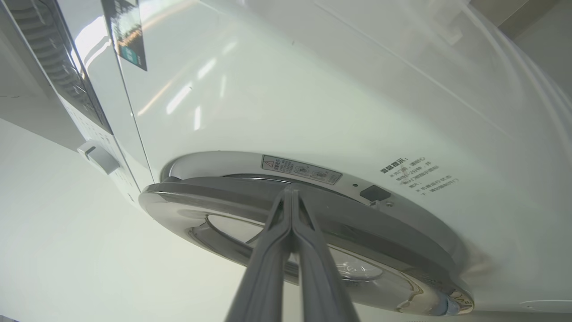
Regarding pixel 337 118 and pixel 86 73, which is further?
pixel 86 73

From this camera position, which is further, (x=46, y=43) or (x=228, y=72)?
(x=46, y=43)

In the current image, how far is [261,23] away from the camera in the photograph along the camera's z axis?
9.1 centimetres

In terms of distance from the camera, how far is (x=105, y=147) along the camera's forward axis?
27.9 cm

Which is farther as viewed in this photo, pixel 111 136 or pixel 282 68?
pixel 111 136

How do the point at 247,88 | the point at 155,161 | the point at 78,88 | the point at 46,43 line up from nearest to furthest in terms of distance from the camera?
1. the point at 247,88
2. the point at 46,43
3. the point at 78,88
4. the point at 155,161

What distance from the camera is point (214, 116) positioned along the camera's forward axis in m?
0.148

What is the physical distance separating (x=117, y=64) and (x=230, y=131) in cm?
8.4

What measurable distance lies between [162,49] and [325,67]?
8.8 centimetres

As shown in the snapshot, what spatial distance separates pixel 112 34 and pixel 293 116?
114mm

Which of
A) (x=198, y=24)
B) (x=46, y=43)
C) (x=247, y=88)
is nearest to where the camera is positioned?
(x=198, y=24)

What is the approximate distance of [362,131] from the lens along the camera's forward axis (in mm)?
117

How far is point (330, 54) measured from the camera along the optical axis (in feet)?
0.320

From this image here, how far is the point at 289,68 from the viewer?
102 mm

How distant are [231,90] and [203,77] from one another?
0.017 m

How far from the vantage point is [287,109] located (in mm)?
123

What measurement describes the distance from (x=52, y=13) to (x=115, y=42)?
54 millimetres

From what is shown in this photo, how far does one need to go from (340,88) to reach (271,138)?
2.24 inches

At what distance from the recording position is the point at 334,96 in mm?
107

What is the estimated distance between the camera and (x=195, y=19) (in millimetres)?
96

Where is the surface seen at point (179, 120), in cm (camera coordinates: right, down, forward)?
(-7.8, -3.1, 16.5)

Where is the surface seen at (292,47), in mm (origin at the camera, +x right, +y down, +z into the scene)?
(4, -49, 94)

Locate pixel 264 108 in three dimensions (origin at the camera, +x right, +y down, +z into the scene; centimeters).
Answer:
(-1.2, -3.1, 12.8)
